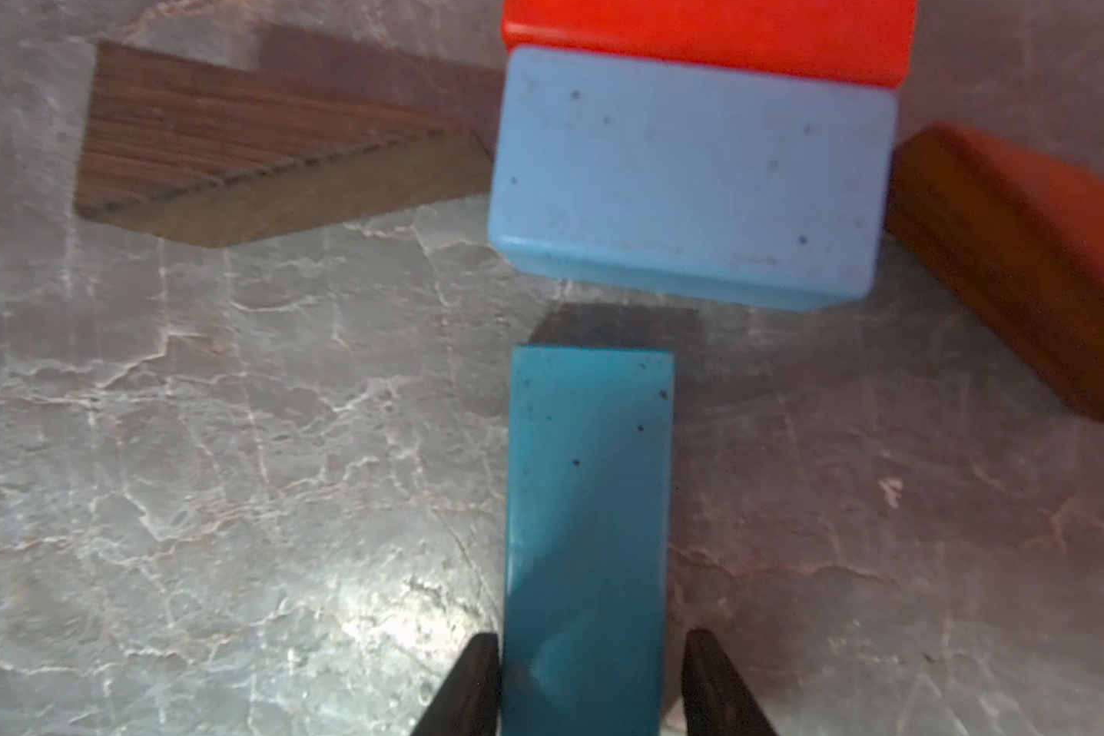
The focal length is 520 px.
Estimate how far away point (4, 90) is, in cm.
11.1
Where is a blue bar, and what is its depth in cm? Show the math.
Location: (591, 399)
Edge pixels: (506, 594), (664, 599)
Size in the image = √((664 − 506)² + (599 − 594)²) = 158 px
Real size ≈ 2.8 cm
Distance from the camera = focal length × real size / size in the image = 520 × 2.8 / 158 = 9.2 cm
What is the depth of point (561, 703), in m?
0.091
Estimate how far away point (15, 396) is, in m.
0.113
